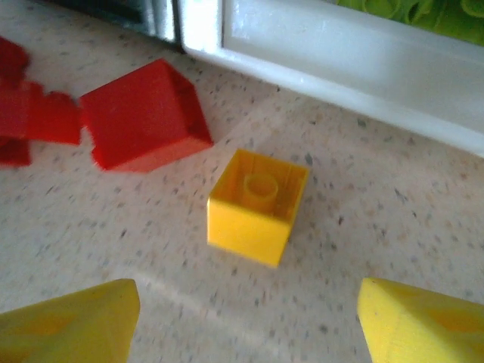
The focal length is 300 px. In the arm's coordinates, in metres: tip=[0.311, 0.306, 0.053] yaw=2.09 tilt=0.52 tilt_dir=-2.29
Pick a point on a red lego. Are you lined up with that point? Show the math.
Red lego: at (144, 119)
Spot straight below the gripper: (264, 263)
Error right in the picture ≈ -0.039 m
Error up in the picture ≈ 0.060 m
Picture right, in the arm's axes = (cos(yaw), sin(yaw)) = (cos(2.09), sin(2.09)) = (-0.496, 0.868)
Picture up, in the arm's axes = (-sin(yaw), cos(yaw)) = (-0.868, -0.496)
Move = error right × picture right + error up × picture up = -0.039 × (-0.496, 0.868) + 0.060 × (-0.868, -0.496) = (-0.033, -0.064) m
Target = tip + move = (0.311, 0.306) + (-0.033, -0.064) = (0.278, 0.242) m
Distance to move = √((-0.033)² + (-0.064)²) = 0.072 m
Lined up (within 0.02 m)? 0.072 ≥ 0.02, so no
